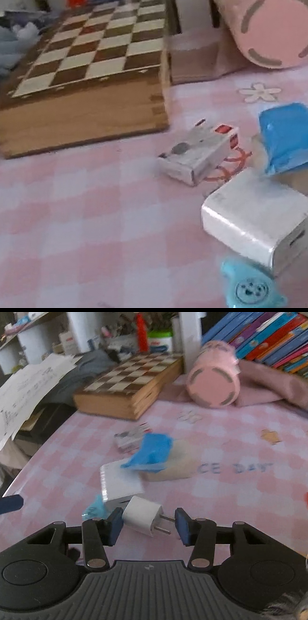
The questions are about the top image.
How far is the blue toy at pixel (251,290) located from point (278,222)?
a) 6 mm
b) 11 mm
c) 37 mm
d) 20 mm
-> c) 37 mm
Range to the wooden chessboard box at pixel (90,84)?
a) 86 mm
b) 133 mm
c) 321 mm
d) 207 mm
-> c) 321 mm
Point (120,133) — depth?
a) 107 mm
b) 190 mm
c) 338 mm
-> c) 338 mm
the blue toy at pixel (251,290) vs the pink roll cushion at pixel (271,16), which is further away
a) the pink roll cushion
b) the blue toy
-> a) the pink roll cushion
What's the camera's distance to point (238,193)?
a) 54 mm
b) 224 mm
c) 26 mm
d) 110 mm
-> b) 224 mm
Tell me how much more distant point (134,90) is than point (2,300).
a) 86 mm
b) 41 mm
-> a) 86 mm
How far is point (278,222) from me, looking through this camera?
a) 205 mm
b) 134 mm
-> a) 205 mm
